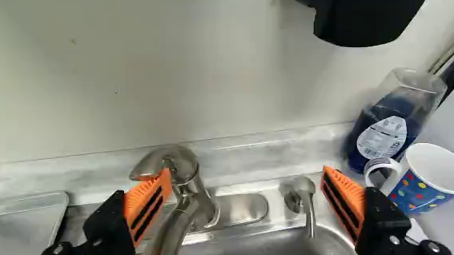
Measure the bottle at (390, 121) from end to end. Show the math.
Real size ≈ 20.8 cm
Edges: (357, 171), (423, 72)
Size in the image = √((423 − 357)² + (171 − 72)²) = 119 px
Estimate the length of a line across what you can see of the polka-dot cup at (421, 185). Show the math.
Real size ≈ 9.6 cm
Edges: (408, 148), (430, 209)
Size in the image = √((430 − 408)² + (209 − 148)²) = 65 px
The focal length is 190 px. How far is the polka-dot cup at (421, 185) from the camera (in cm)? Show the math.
Distance = focal length × real size ÷ size in the image = 190 × 9.6 ÷ 65 = 28.1 cm
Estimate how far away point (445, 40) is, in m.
0.289
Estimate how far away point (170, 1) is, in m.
0.209
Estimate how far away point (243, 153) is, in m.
0.389
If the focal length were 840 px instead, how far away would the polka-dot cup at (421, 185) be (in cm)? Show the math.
Distance = focal length × real size ÷ size in the image = 840 × 9.6 ÷ 65 = 124.1 cm
